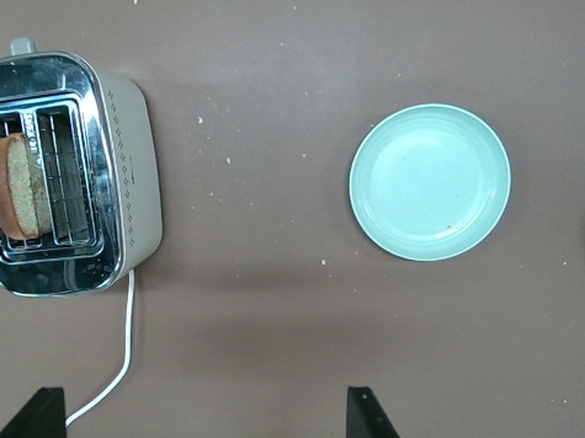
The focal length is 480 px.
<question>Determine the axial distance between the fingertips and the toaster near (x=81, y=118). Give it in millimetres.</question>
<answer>316 millimetres</answer>
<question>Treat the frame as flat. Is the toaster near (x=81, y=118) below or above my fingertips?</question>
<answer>above</answer>
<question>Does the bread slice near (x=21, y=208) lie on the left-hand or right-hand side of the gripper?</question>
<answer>left</answer>
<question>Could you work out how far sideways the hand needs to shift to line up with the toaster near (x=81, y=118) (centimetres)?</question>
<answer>left 14.4 centimetres</answer>
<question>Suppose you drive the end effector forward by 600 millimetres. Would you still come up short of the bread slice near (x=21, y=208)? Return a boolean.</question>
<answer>false</answer>
